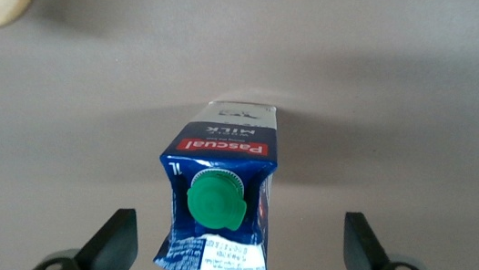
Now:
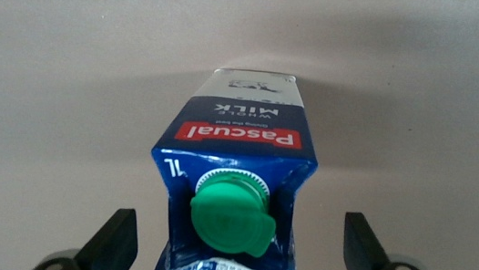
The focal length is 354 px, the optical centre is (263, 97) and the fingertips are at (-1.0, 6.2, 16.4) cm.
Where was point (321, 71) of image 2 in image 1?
[298, 102]
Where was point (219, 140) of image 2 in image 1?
[208, 150]
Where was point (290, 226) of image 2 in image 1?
[257, 208]
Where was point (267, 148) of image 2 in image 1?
[242, 155]
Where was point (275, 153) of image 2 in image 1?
[247, 158]
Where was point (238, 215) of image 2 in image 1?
[220, 200]
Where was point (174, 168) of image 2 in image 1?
[175, 169]
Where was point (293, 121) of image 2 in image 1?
[265, 138]
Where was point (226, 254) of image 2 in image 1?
[212, 229]
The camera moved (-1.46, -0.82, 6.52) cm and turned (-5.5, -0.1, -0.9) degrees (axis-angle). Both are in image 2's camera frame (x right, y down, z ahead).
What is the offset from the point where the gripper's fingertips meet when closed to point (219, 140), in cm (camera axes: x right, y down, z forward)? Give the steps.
Same point in image 1: (208, 150)
Lens distortion: small
With the camera's turn undone = (208, 150) rotated by (5.5, 0.1, 0.9) degrees = (209, 115)
Parallax in y = 115 − 140 = -25 px
Pixels from centre = 115 − 97 = 18 px
Depth = (focal length × move down − pixels from centre × move ahead) ÷ parallax = (354 × (-0.82) − 18 × 6.52) ÷ (-25) = (-290.28 − 117.36) ÷ (-25) = -407.64 ÷ (-25) = 16.3 cm
Right of the camera = (x − centre x) × depth ÷ focal length = (219 − 263) × 16.3 ÷ 354 = -2.0 cm
Down from the camera = (y − centre y) × depth ÷ focal length = (140 − 97) × 16.3 ÷ 354 = 2.0 cm
Offset = (right, down, depth) − fingertips = (-2.0, 2.0, 16.3) − (-1.0, 6.2, 16.4) = (-1.0, -4.2, -0.1) cm
Between the fingers? no
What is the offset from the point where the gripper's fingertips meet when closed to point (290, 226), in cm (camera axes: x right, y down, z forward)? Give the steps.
Same point in image 1: (257, 208)
Lens distortion: small
With the camera's turn undone = (257, 208) rotated by (5.5, 0.1, 0.9) degrees = (256, 172)
Parallax in y = 172 − 226 = -54 px
Pixels from centre = 172 − 97 = 75 px
Depth = (focal length × move down − pixels from centre × move ahead) ÷ parallax = (354 × (-0.82) − 75 × 6.52) ÷ (-54) = (-290.28 − 489) ÷ (-54) = -779.28 ÷ (-54) = 14.4 cm
Right of the camera = (x − centre x) × depth ÷ focal length = (290 − 263) × 14.4 ÷ 354 = 1.1 cm
Down from the camera = (y − centre y) × depth ÷ focal length = (226 − 97) × 14.4 ÷ 354 = 5.2 cm
Offset = (right, down, depth) − fingertips = (1.1, 5.2, 14.4) − (-1.0, 6.2, 16.4) = (2.1, -1.0, -2.0) cm
Between the fingers? maybe
